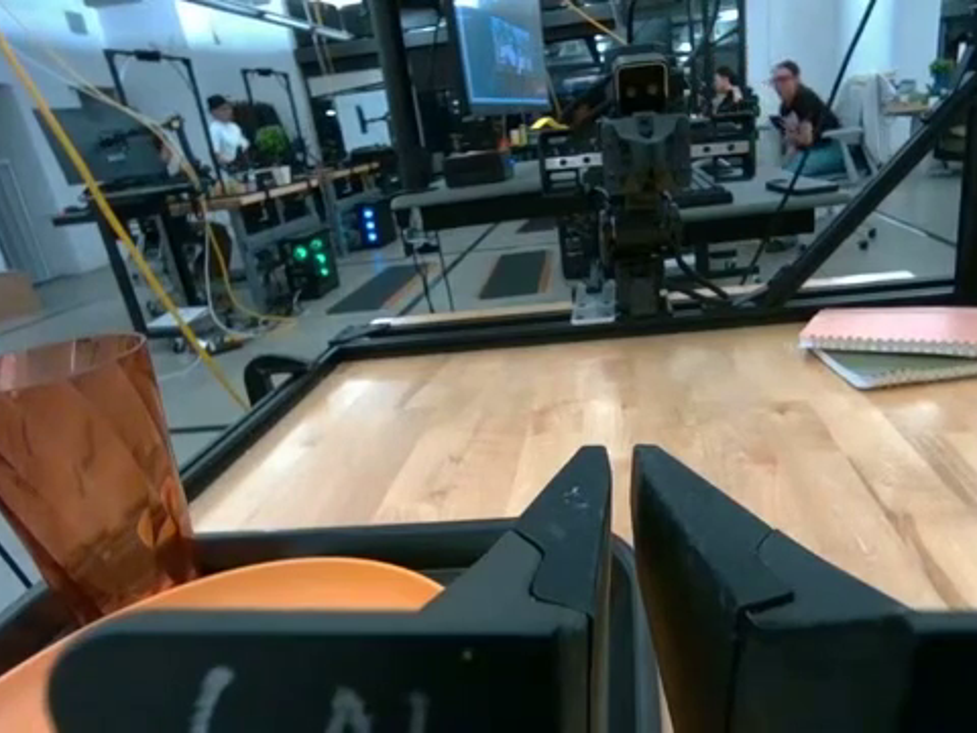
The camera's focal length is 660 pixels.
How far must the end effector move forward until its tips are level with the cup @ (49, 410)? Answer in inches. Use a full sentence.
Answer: The forward distance from the fingertips along the tool axis to the cup @ (49, 410) is 7.2 inches.
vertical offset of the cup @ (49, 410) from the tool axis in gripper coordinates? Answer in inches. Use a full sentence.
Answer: For the arm to point straight at the cup @ (49, 410), its up/down shift in the gripper frame is 2.6 inches down.
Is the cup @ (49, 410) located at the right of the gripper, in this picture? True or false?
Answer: False.
